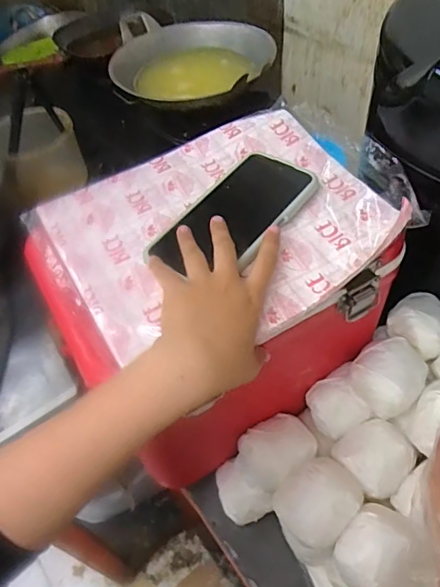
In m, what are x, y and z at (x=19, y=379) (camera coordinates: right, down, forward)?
(-0.294, 0.127, 0.721)

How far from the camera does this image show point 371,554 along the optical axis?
0.429m

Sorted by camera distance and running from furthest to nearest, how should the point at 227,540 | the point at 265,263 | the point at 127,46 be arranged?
1. the point at 127,46
2. the point at 227,540
3. the point at 265,263

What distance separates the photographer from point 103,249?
1.453ft

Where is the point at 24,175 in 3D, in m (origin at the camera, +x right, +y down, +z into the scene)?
(-0.342, -0.206, 0.874)

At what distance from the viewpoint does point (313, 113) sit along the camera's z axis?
1.657 feet

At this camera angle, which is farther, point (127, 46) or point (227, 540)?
point (127, 46)

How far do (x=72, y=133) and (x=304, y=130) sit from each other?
0.598m

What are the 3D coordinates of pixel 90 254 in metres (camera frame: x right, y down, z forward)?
(-0.115, -0.035, 0.439)

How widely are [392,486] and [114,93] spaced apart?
881 millimetres

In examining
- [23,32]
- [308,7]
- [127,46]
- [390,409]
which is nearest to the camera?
[390,409]

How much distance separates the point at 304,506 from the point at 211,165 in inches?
13.91

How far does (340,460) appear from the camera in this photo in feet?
1.672

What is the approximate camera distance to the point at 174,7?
180.2 cm

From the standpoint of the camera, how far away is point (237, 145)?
518 mm

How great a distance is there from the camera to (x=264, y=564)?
530 mm

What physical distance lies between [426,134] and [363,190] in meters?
0.082

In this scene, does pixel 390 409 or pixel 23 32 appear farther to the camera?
pixel 23 32

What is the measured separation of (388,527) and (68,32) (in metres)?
1.239

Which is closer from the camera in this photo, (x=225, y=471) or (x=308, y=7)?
(x=225, y=471)

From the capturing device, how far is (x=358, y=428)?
523 millimetres

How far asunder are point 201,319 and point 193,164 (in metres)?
0.236

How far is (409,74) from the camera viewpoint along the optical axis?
0.437 metres
